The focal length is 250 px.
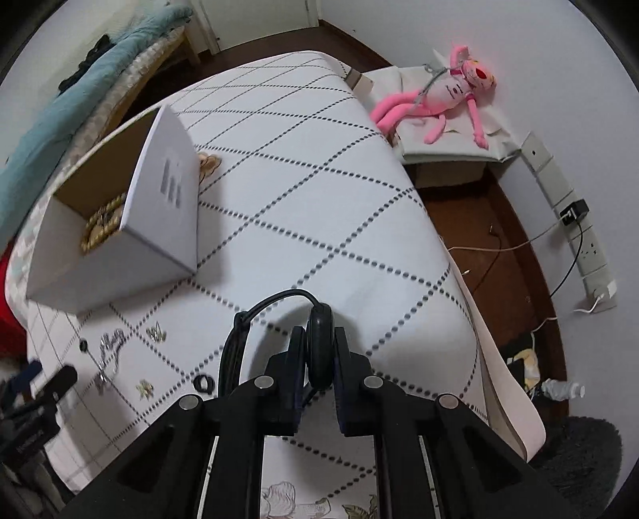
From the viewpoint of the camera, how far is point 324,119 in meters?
0.191

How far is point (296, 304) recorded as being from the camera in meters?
0.142

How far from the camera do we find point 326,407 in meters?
0.121

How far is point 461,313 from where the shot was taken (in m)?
0.131

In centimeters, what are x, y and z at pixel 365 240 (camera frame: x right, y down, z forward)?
(2.9, -1.9, 14.9)

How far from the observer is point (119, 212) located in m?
0.189

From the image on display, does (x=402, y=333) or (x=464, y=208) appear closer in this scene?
(x=402, y=333)

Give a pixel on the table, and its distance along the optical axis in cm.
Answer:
[320,199], 16.3 cm

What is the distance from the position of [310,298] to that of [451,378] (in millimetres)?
95

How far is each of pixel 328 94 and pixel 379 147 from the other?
0.099 metres

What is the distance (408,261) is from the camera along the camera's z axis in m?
0.140

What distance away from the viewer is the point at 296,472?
0.357 ft

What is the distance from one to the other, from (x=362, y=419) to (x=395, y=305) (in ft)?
0.272

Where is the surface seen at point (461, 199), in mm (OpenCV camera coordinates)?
(438, -218, 633)

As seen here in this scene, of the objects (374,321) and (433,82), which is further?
(433,82)

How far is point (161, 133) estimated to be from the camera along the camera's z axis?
122mm

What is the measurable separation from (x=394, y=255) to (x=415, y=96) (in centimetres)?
63.4

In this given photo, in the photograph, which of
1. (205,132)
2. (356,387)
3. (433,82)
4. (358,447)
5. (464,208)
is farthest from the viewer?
(464,208)

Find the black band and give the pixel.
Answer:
(320,343)
